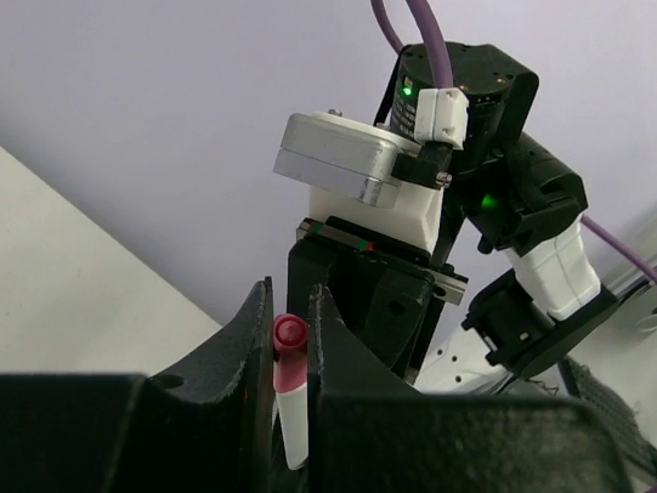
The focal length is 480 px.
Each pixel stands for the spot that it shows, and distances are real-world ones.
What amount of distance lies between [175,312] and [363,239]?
59.7 cm

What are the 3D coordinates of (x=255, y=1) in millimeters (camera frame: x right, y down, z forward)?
(-106, -355, 678)

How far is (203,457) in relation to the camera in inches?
2.16

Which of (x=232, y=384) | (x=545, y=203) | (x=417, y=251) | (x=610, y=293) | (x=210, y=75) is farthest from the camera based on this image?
(x=210, y=75)

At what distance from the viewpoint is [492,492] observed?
0.100 ft

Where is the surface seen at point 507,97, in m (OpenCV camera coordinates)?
(0.089, -0.074, 0.238)

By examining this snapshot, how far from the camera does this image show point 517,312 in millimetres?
498

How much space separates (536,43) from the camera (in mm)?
694

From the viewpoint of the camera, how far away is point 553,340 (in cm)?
47.2

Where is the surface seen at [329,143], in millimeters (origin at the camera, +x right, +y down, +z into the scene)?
(0, -36, 168)

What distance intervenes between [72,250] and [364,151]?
2.075ft

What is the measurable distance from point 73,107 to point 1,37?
5.57 inches

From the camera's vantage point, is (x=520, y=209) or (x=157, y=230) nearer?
(x=520, y=209)

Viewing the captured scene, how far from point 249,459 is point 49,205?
2.431ft

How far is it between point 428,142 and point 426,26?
0.048 m

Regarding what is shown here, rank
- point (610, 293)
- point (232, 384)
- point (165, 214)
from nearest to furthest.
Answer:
point (232, 384)
point (610, 293)
point (165, 214)

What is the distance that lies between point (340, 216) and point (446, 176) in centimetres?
6.0

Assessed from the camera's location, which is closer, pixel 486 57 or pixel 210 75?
pixel 486 57

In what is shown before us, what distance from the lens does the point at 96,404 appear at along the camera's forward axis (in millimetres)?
35

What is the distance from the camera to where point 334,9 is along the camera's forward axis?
0.681m

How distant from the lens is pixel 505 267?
2.688 ft

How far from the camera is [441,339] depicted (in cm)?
84.4

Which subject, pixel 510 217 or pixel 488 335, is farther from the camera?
pixel 488 335
